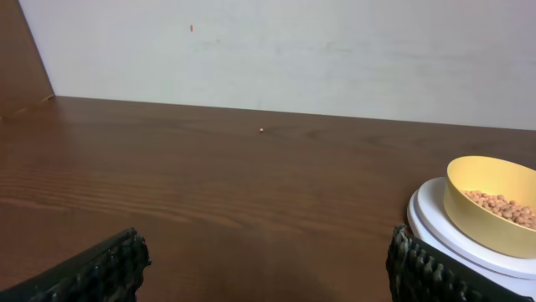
Query: fingertips to the bowl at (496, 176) under 20 centimetres? Reply YES or NO.
Result: NO
